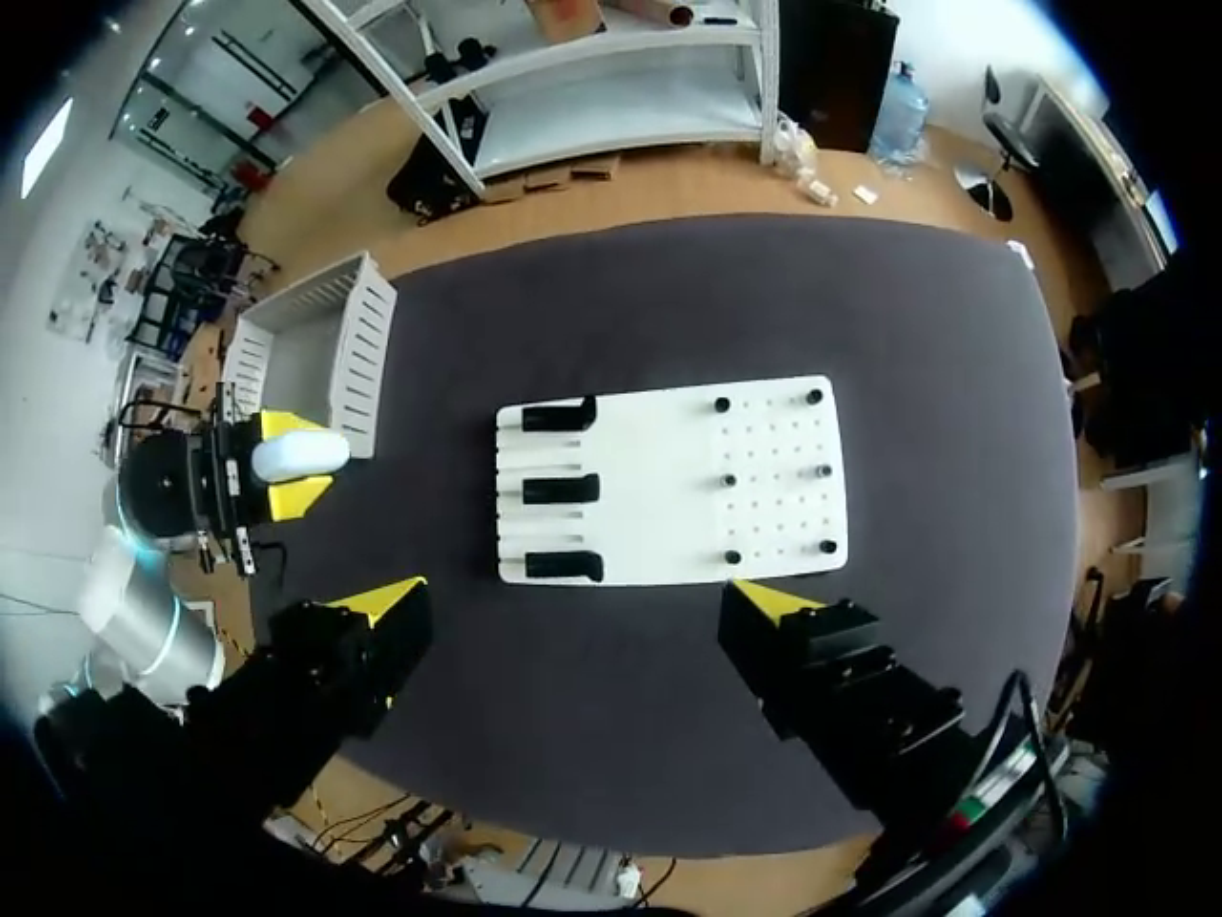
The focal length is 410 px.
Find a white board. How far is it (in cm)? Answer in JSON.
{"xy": [663, 524], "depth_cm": 31.3}
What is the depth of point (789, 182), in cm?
107.4
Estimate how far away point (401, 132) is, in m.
1.718
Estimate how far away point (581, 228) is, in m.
1.249
